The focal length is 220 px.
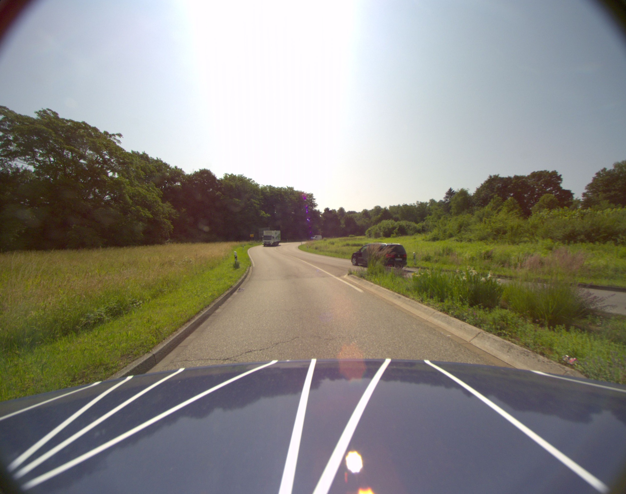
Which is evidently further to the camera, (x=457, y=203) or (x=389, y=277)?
(x=457, y=203)

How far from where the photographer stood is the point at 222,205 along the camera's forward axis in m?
65.9

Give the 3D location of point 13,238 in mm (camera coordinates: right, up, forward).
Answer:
(-33589, 1215, 24557)

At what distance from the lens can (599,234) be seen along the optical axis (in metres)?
15.5

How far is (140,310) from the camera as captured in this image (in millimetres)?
5441

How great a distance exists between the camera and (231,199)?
6436 centimetres

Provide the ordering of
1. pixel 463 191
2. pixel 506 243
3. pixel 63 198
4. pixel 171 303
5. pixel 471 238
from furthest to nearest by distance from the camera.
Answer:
pixel 463 191 → pixel 63 198 → pixel 471 238 → pixel 506 243 → pixel 171 303

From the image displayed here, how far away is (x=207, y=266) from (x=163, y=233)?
138ft

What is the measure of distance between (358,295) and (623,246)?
64.0 feet

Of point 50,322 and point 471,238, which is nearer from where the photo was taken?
point 50,322

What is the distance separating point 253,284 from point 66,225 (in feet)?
129

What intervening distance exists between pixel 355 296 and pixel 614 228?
21051 millimetres

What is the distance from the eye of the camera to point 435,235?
30.7m

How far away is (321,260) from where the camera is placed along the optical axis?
70.2 feet

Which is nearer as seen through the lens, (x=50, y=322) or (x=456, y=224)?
(x=50, y=322)

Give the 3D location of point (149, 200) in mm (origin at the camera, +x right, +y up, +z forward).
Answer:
(-28139, 8350, 37506)

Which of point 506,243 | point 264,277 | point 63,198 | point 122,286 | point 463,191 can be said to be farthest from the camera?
point 463,191

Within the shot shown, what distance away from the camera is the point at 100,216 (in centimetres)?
3323

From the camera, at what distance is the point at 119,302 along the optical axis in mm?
4831

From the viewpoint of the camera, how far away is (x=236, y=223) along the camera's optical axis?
6483 centimetres

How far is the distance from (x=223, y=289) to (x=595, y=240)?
24.5 meters

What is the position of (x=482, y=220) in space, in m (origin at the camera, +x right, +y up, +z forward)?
(21.64, 3.75, 28.26)

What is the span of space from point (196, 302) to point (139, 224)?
4236cm
